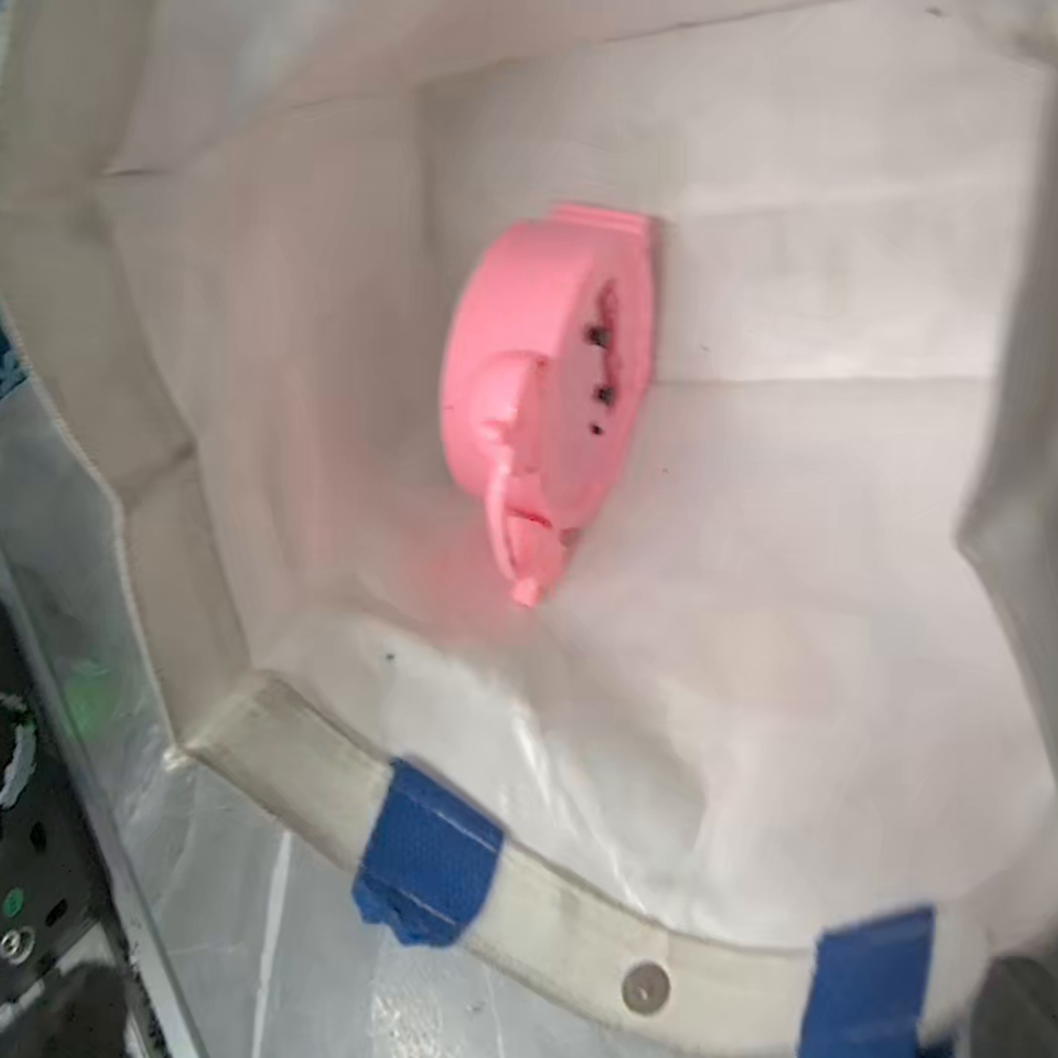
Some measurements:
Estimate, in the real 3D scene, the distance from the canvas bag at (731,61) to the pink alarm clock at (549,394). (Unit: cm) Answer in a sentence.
My estimate is 11.2 cm.

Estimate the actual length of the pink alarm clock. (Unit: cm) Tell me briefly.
Roughly 12.8 cm at its longest.

